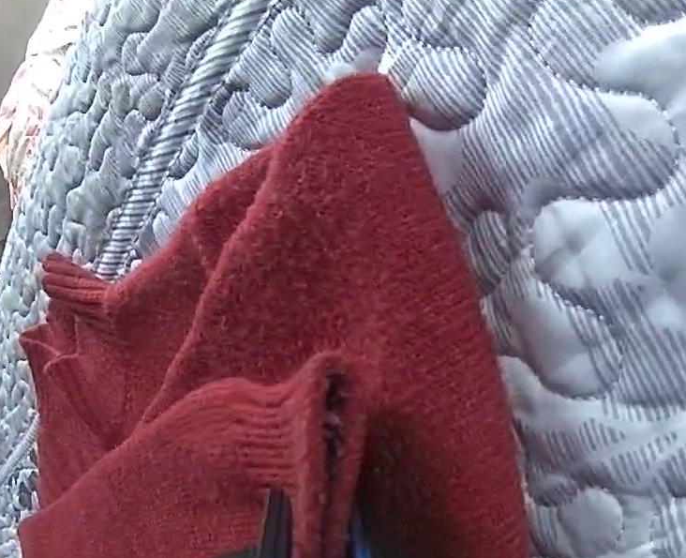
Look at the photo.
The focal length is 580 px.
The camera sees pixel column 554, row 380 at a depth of 11.4 cm.
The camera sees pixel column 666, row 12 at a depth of 8.4 cm.
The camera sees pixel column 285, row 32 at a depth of 16.0 cm.
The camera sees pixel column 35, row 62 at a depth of 108.1 cm.
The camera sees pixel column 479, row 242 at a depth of 12.8 cm.
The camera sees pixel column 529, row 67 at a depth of 10.6 cm.
